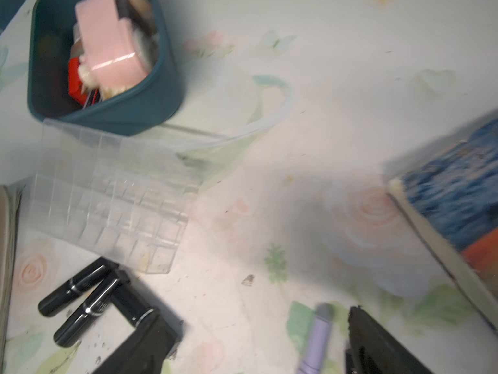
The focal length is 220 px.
If the picture were rotated 90 degrees to the left, would the blue book at (492, 202) sit above or below the lavender lipstick at (314, 344)? Answer: above
Approaching the lavender lipstick at (314, 344) to sweep it over to the blue book at (492, 202): come at it from the right or left, in camera terms? Answer: left
